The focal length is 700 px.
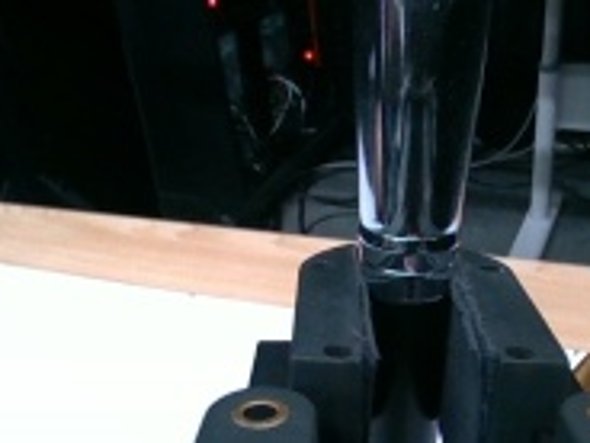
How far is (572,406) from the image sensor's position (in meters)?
0.070

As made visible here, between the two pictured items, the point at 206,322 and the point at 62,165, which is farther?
the point at 62,165

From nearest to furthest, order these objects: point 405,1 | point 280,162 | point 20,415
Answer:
point 405,1 < point 20,415 < point 280,162

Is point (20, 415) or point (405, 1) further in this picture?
point (20, 415)

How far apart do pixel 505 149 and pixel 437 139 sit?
1862 millimetres

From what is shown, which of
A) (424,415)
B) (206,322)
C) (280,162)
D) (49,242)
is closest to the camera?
(424,415)

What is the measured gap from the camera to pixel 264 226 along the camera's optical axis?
5.773ft

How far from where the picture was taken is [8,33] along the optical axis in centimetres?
142.3

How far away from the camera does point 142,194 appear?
1.527 meters

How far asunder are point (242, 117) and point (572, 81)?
75.9cm

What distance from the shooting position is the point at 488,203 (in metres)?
1.793

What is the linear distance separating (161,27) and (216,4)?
0.574ft

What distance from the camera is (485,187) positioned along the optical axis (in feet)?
6.149

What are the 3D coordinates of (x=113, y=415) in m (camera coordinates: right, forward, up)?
(-0.081, 0.312, -0.088)

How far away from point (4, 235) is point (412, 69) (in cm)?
49.6

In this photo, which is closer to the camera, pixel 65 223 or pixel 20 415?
pixel 20 415

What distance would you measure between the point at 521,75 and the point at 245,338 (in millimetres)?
1505

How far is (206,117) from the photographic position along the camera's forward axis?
154.1 cm

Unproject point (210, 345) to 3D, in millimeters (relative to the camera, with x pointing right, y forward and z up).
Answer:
(-42, 346, -62)

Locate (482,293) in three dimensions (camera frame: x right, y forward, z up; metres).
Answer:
(0.025, 0.091, -0.010)

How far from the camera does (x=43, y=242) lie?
0.506 meters

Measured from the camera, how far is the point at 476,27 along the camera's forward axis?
0.079m

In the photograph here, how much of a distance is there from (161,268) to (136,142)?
1.049 m
